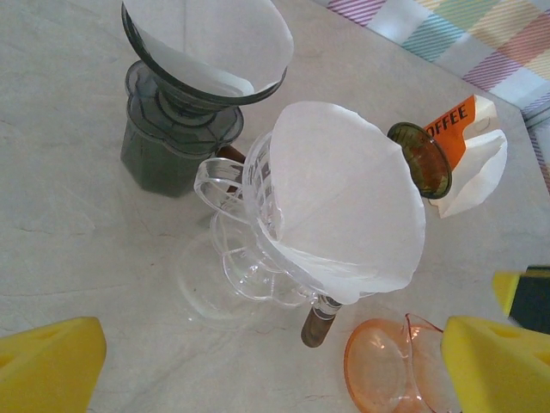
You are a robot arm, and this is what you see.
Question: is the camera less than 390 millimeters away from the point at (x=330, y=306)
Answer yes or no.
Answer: yes

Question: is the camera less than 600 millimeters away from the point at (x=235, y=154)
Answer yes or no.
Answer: yes

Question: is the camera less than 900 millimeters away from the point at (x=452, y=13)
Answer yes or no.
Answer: yes

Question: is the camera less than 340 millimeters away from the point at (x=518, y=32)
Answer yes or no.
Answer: no

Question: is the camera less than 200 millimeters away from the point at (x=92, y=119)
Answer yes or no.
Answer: no

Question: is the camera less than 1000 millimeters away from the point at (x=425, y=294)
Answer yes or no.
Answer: yes

